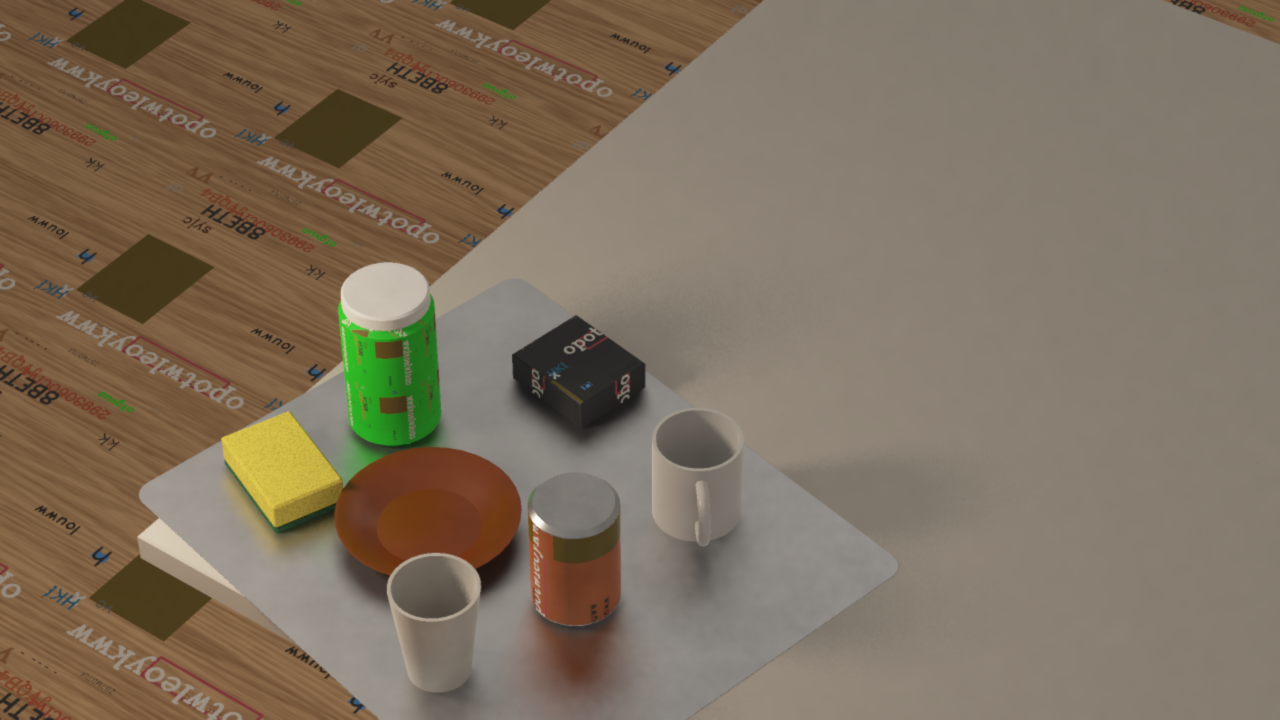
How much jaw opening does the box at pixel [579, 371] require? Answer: The box at pixel [579, 371]: about 0.3 ft.
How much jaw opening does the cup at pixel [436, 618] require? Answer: The cup at pixel [436, 618]: about 0.2 ft.
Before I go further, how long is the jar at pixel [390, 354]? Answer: 0.5 ft, roughly.
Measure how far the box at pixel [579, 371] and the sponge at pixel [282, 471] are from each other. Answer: Around 0.9 ft.
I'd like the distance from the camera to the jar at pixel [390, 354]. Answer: Looks like 8.0 ft.
